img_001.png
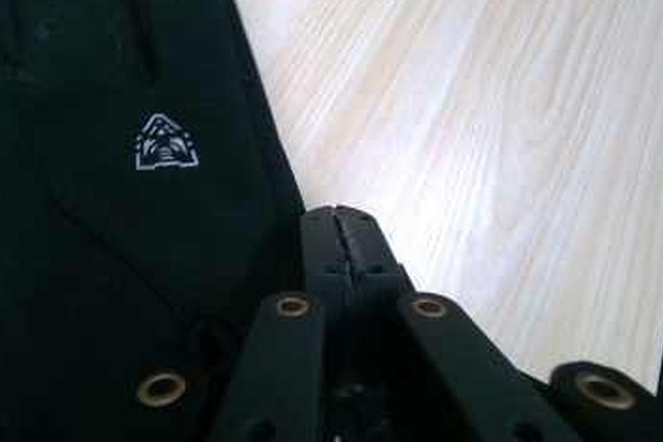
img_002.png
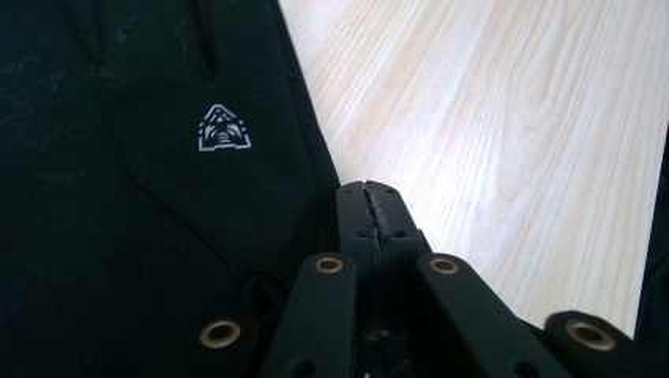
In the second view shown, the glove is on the left.
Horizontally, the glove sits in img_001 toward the left.
